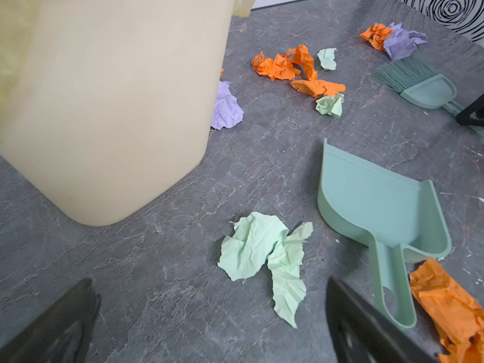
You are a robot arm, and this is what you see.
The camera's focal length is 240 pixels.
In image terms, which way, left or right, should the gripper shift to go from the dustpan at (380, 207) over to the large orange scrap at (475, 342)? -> right
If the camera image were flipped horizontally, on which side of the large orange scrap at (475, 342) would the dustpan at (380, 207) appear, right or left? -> right
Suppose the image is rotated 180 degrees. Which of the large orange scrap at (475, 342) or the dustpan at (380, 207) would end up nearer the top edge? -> the large orange scrap
